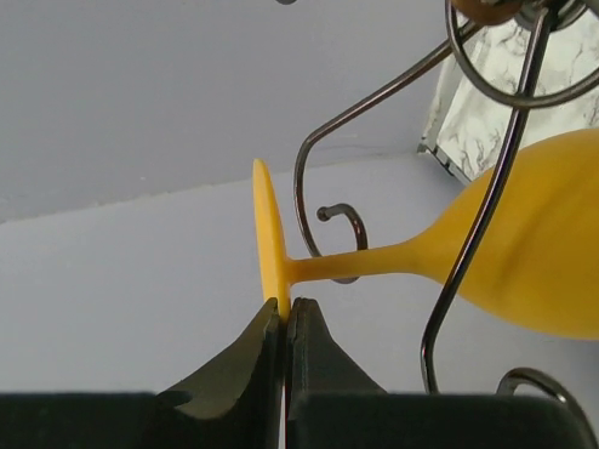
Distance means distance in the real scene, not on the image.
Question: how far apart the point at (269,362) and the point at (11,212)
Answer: 487 mm.

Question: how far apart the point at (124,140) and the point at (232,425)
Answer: 492 mm.

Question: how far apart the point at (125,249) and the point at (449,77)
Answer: 428 mm.

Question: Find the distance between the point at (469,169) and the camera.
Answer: 575 mm.

